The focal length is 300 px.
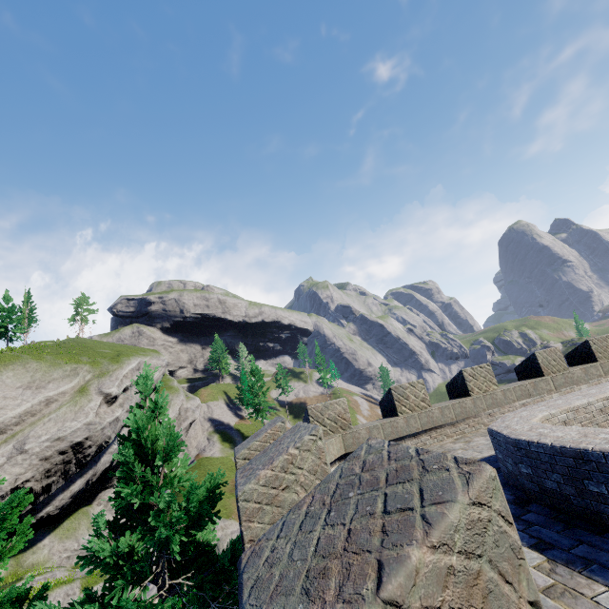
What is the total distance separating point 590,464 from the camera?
13.2 ft

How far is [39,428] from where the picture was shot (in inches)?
1138

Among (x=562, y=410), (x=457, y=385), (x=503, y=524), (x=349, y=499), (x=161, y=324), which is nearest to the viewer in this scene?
(x=503, y=524)

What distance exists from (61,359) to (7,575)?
65.3 feet

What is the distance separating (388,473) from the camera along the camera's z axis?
1.88 meters

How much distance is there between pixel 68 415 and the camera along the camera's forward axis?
30906 mm

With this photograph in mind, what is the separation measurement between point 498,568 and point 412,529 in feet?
1.14

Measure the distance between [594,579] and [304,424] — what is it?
3.63m

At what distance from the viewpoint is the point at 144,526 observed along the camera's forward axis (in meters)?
7.52

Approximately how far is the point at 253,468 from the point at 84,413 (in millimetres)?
35989

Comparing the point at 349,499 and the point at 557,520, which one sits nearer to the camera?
the point at 349,499

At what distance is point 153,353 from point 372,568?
52514mm

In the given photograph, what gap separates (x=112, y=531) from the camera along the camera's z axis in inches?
307

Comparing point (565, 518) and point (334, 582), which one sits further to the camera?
point (565, 518)

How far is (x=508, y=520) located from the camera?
4.33 ft

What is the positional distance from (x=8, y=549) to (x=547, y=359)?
19027 millimetres

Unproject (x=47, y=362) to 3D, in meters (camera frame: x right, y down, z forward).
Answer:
(-29.32, 6.56, 34.69)

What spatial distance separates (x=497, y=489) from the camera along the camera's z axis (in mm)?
1350

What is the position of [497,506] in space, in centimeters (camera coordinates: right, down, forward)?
(84, 88, 133)

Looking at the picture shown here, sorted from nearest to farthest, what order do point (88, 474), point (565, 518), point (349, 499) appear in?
point (349, 499)
point (565, 518)
point (88, 474)

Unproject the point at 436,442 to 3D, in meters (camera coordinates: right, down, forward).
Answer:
(4.28, 4.46, 9.88)

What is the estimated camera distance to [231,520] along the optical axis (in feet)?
123

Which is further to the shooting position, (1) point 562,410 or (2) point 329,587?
(1) point 562,410
